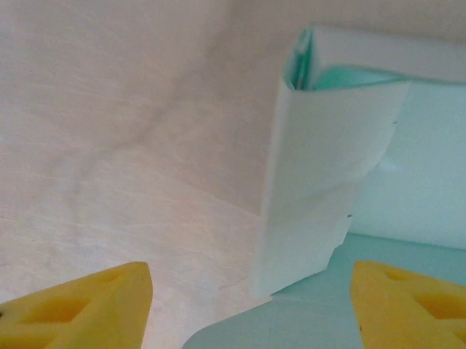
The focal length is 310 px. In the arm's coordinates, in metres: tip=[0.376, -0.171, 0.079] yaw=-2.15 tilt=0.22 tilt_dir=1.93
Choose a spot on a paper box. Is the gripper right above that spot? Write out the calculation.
Paper box: pixel (316, 183)
Spot straight below the gripper: (256, 235)
Error right in the picture ≈ 0.017 m
Error up in the picture ≈ 0.021 m
Picture right, in the arm's axes = (cos(yaw), sin(yaw)) = (cos(-2.15), sin(-2.15)) = (-0.547, -0.837)
Picture up, in the arm's axes = (-sin(yaw), cos(yaw)) = (0.837, -0.547)
Move = error right · picture right + error up · picture up = 0.017 · (-0.547, -0.837) + 0.021 · (0.837, -0.547) = (0.008, -0.026) m
Target = tip + move = (0.376, -0.171) + (0.008, -0.026) = (0.384, -0.197) m
Length of the move = √(0.008² + (-0.026)²) = 0.027 m
Lined up (within 0.02 m)? 0.027 ≥ 0.02, so no
